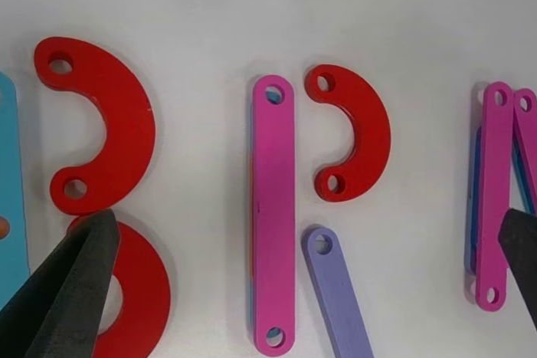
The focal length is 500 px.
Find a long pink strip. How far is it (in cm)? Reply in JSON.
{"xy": [499, 110], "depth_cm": 28.2}
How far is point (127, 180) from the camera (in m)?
0.209
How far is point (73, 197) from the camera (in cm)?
20.6
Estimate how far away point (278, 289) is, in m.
0.232
